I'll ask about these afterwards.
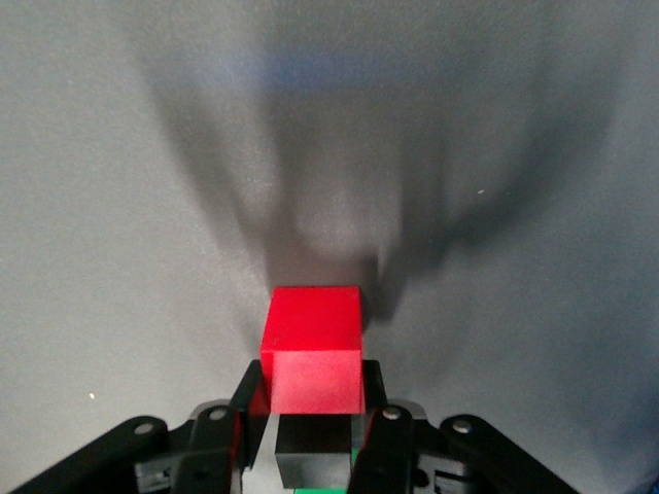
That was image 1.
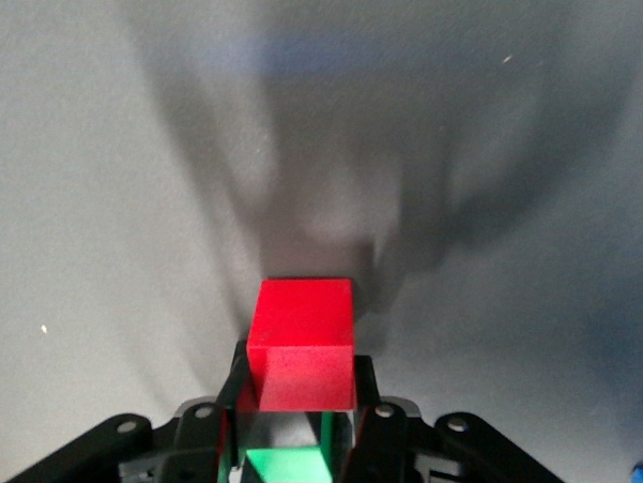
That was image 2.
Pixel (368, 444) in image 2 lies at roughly 96 mm from the camera.
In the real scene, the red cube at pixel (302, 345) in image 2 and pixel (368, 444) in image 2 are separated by 48 mm, point to point.
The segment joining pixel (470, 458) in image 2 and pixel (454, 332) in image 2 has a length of 92 mm.
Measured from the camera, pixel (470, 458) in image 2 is 96 mm away.
